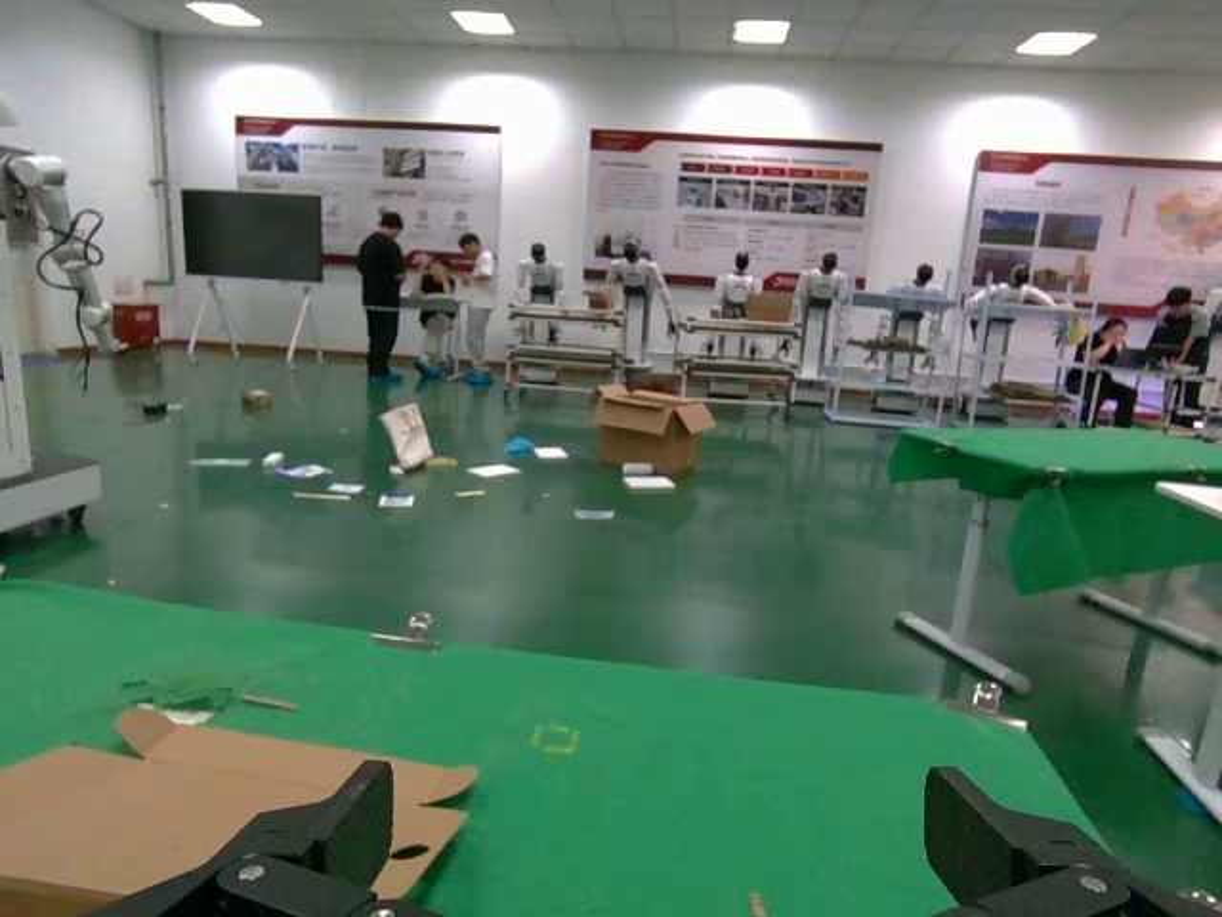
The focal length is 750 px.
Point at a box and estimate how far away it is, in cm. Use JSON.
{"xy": [655, 428], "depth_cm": 436.1}
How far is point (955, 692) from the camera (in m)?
2.348
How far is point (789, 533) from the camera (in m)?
3.597
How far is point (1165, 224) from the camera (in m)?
5.960
